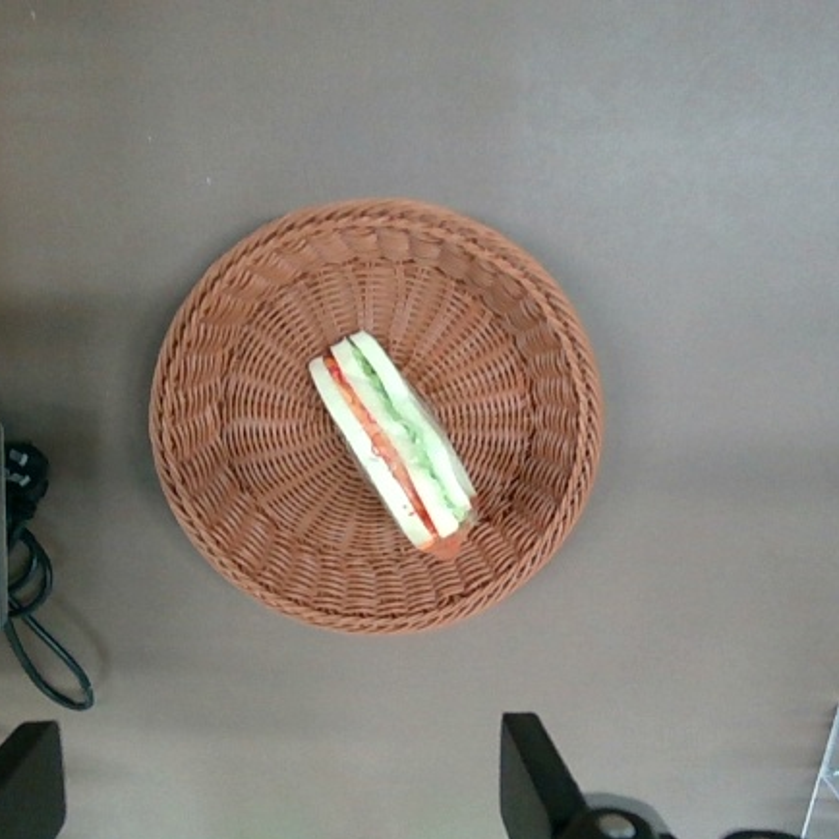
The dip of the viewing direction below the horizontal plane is 74°.
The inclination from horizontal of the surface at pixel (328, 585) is 55°.
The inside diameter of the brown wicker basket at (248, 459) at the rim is 10.8 in.
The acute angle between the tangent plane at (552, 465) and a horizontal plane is 62°.
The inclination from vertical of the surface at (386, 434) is 46°.
